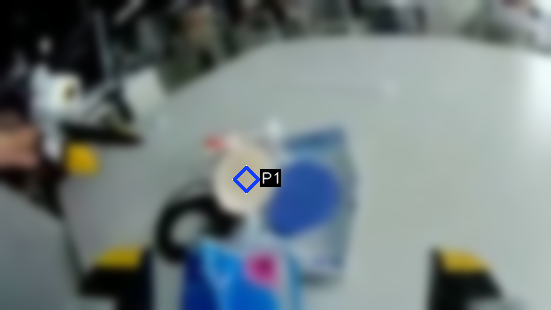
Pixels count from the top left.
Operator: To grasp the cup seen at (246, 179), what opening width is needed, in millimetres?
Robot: 68
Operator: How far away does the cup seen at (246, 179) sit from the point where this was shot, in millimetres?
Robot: 261
